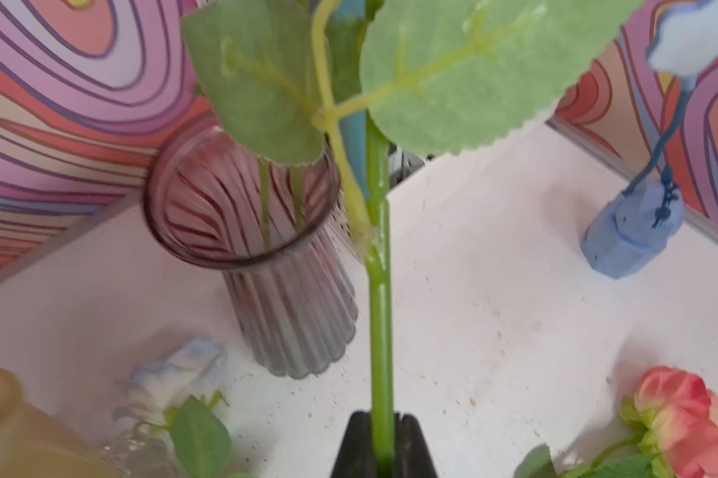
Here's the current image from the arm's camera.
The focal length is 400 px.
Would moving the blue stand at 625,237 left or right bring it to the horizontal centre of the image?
left
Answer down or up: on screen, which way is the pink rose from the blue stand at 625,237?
down
